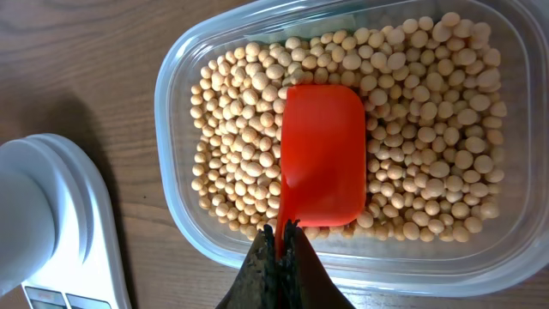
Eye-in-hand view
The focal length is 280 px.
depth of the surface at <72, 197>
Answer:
That's 23.3 centimetres.
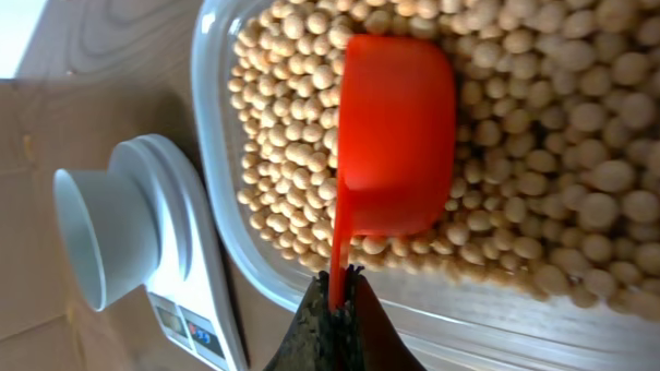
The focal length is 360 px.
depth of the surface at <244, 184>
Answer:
That's 14.3 centimetres.
